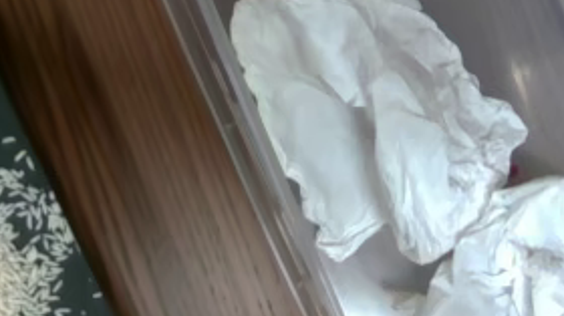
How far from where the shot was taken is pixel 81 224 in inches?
12.36

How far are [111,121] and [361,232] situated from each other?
0.430ft

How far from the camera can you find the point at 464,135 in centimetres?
29.2

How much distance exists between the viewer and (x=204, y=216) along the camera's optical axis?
323 millimetres

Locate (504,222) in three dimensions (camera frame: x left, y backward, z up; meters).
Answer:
(-0.098, -0.308, -0.029)

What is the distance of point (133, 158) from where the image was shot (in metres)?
0.316

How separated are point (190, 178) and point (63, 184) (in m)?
0.063

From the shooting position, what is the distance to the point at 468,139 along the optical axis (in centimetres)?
29.4

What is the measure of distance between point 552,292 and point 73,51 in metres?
0.251

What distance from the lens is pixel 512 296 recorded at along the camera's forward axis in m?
0.315

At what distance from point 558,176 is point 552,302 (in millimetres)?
68

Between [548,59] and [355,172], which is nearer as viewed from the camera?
[355,172]

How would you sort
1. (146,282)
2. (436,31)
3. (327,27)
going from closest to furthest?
(327,27) < (436,31) < (146,282)

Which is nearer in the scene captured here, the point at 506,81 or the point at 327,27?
the point at 327,27

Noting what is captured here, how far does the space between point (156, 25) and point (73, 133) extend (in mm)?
67

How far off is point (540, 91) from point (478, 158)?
3.00 inches

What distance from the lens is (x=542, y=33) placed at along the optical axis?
0.345 meters

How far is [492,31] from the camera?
34.1 cm

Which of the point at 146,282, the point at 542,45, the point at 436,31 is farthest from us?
the point at 542,45

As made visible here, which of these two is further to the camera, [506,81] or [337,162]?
[506,81]

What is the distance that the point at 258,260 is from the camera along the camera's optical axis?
0.328 metres

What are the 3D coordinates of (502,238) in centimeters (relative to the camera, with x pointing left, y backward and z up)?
(-9.7, -31.0, -3.6)

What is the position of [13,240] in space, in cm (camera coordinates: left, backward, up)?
(13.1, -30.5, -4.1)
